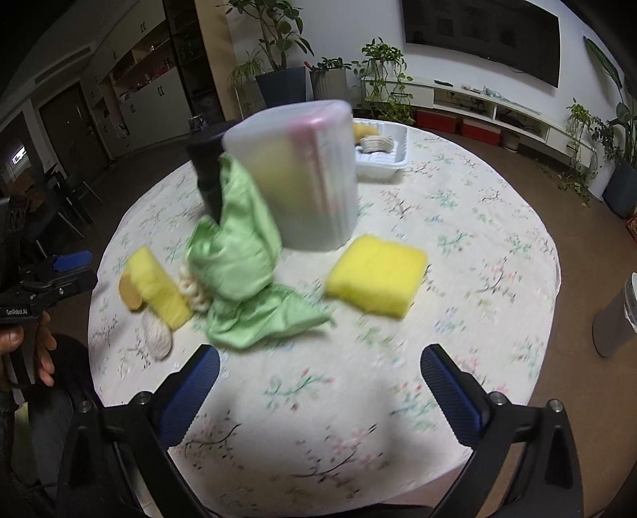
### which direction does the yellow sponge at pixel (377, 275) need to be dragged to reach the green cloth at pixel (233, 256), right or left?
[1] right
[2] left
2

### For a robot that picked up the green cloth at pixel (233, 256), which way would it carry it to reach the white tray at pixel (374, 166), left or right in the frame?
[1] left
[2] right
2

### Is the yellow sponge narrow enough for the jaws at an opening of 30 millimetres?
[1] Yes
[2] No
2

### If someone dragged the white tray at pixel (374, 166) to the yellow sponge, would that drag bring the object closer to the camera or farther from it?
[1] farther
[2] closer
2

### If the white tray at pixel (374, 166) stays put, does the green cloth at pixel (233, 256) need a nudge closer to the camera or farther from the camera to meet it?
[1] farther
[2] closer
1

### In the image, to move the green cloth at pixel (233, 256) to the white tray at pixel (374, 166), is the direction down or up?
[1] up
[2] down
1

